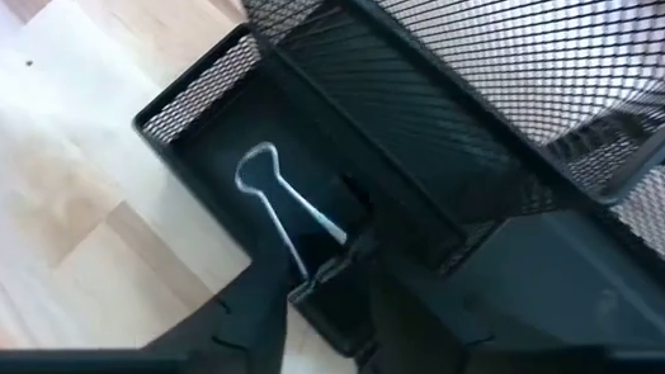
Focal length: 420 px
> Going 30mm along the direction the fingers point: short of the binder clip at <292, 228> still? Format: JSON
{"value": true}
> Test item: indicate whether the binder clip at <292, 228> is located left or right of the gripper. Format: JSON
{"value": "left"}
